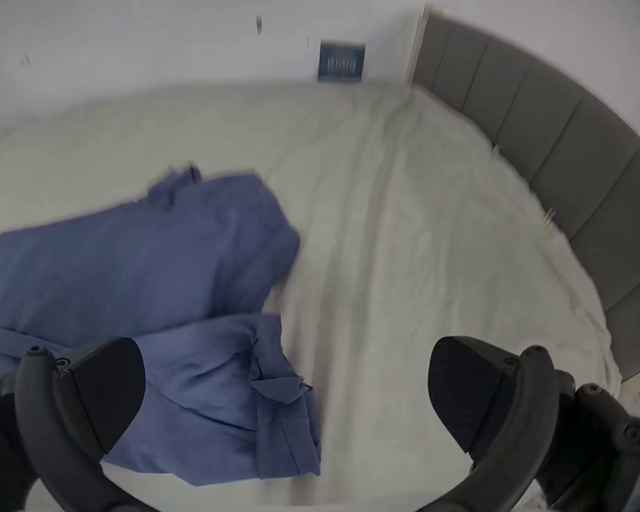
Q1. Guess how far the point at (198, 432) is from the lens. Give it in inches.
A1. 7.8 in

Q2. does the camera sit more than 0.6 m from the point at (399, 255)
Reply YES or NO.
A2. NO

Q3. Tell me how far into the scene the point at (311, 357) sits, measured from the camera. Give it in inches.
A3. 10.6 in

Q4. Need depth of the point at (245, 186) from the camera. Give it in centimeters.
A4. 36.3 cm

